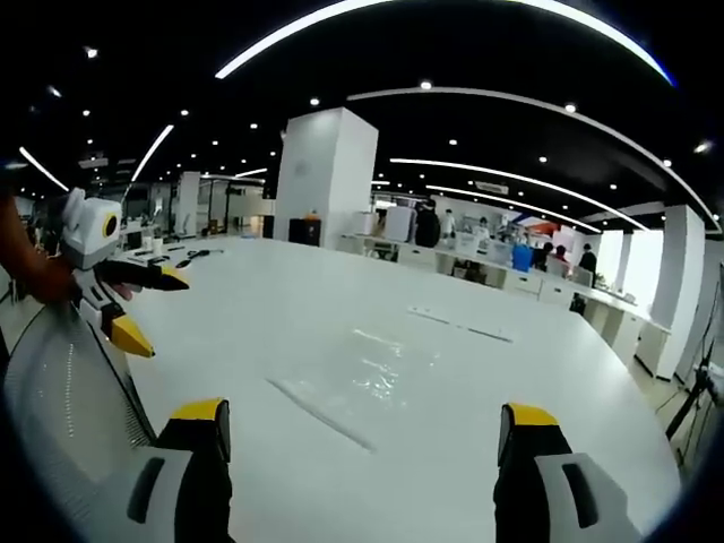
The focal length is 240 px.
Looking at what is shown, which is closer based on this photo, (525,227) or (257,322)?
(257,322)

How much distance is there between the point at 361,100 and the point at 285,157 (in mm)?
1340

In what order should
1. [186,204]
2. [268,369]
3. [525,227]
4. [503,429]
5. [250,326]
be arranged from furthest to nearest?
[525,227] → [186,204] → [250,326] → [268,369] → [503,429]

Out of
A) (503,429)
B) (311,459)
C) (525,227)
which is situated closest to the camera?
(503,429)

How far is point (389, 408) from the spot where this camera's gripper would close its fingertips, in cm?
17.4

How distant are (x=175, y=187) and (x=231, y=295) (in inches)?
231.01

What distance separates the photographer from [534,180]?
3.60 m

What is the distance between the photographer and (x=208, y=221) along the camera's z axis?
4.87 m

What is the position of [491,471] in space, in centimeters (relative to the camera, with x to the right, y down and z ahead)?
(13.7, 19.1, 17.4)

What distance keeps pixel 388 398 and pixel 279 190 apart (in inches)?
125.73

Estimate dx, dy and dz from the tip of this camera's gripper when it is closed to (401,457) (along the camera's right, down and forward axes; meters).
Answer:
(0.028, 0.115, 0.074)

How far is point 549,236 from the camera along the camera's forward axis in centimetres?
463.5

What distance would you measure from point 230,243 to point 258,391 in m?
1.38

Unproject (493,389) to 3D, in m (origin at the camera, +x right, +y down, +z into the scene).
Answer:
(0.209, 0.156, 0.318)

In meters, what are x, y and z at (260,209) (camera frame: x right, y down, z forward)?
(-2.576, -2.076, 5.434)

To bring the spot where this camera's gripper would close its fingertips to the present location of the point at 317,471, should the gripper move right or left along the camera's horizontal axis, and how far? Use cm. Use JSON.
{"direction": "left", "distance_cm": 5.3}

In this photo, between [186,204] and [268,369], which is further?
[186,204]

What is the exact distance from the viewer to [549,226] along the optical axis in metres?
4.63

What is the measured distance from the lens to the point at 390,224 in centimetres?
246.8

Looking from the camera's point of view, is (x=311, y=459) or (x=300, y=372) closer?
(x=311, y=459)

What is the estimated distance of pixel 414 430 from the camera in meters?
0.24

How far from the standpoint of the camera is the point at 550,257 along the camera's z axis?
2757mm

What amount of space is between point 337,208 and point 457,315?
2.37 metres

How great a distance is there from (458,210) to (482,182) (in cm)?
99.0

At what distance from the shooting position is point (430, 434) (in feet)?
0.77

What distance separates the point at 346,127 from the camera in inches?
95.13

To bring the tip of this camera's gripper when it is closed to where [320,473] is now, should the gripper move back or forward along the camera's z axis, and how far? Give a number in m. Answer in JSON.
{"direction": "forward", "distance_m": 0.046}
